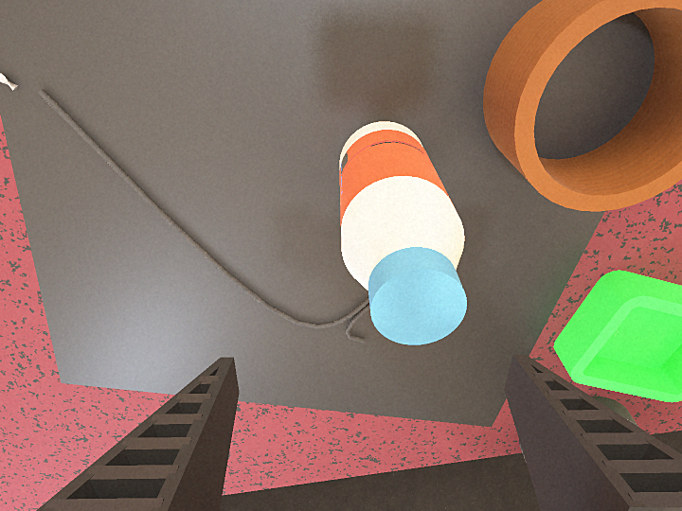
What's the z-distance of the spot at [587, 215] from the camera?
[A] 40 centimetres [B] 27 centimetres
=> B
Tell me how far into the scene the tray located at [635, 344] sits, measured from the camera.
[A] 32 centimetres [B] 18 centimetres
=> A
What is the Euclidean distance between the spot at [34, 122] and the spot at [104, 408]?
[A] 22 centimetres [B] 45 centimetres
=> A
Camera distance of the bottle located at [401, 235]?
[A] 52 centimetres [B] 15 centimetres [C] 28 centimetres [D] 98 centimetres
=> B
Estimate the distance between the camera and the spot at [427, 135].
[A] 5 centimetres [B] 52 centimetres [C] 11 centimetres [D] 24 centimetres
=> D
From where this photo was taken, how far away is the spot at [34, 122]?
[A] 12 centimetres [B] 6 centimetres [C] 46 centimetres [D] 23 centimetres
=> D
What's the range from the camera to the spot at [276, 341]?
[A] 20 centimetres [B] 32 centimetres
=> B
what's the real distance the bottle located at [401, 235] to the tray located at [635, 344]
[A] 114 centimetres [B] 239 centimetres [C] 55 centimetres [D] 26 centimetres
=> D
